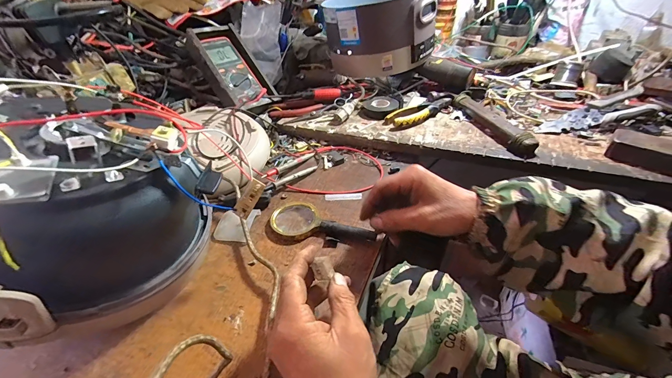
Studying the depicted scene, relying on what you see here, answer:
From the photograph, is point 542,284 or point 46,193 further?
point 542,284

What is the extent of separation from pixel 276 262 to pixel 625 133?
0.565 meters

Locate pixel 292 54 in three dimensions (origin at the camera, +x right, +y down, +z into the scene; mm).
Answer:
(-116, -355, 776)

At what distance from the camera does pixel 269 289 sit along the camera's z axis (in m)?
0.339

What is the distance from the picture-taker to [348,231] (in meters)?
0.392

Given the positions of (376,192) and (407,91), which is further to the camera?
(407,91)

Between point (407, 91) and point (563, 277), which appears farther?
point (407, 91)

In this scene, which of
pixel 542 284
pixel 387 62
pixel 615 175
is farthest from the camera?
pixel 387 62

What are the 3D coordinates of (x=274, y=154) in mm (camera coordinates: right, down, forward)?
(-116, -64, 551)

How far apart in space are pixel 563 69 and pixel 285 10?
25.44 inches

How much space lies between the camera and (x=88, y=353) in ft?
0.951

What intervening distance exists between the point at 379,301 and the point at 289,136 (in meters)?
0.358

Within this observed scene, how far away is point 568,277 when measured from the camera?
311 mm

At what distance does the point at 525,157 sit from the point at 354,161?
281 millimetres

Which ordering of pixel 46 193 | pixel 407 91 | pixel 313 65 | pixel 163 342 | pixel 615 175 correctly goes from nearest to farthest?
pixel 46 193
pixel 163 342
pixel 615 175
pixel 407 91
pixel 313 65

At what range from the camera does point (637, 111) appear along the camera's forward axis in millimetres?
515

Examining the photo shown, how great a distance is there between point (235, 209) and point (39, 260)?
159 mm

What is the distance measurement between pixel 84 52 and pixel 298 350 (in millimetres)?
682

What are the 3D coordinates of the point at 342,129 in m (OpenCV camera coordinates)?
(0.012, -0.116, 0.577)

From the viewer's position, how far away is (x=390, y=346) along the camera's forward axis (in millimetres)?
437

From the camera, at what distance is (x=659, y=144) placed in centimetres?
43.6

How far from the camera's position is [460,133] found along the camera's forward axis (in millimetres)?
552

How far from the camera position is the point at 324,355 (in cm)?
21.7
